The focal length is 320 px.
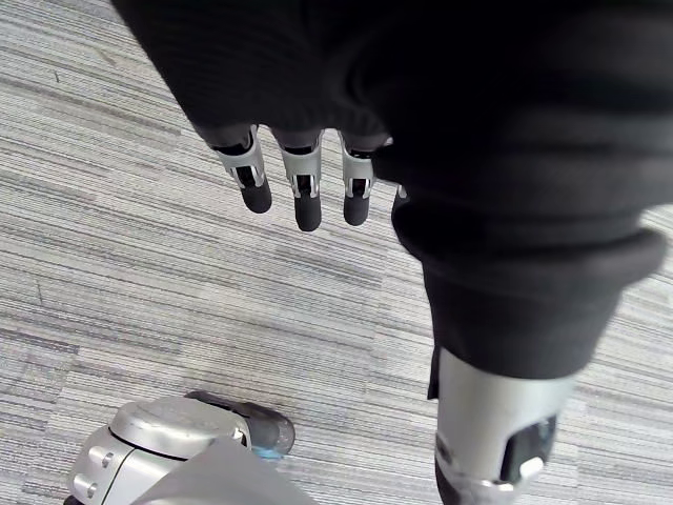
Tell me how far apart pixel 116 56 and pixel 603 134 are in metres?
0.808

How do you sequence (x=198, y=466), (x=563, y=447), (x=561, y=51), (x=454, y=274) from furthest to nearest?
(x=563, y=447) → (x=198, y=466) → (x=454, y=274) → (x=561, y=51)

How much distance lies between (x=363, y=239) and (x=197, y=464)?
0.477 meters

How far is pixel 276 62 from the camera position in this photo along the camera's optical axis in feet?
0.216

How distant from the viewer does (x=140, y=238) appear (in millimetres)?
524

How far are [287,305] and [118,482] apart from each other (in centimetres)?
35.1

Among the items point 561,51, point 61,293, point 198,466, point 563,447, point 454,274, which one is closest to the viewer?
point 561,51

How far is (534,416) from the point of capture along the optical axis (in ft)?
0.272

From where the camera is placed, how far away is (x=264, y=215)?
1.914ft

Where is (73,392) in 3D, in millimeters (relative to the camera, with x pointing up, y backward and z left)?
(-187, -456, 396)

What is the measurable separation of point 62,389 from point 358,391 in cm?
44.3

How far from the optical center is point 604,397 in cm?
66.4

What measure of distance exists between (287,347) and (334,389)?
0.108m

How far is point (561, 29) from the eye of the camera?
0.040 meters

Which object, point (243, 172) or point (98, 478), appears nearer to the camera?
point (243, 172)

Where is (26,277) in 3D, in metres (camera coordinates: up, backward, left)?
(-0.020, -0.476, 0.486)

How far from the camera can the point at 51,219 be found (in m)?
0.500

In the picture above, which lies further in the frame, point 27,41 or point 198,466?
point 27,41

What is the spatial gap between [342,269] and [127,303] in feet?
1.163

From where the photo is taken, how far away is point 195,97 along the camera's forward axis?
0.081 meters

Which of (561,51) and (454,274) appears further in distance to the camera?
(454,274)

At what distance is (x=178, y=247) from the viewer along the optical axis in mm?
534

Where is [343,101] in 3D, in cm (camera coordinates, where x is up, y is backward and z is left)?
(3.7, -7.2, 0.1)
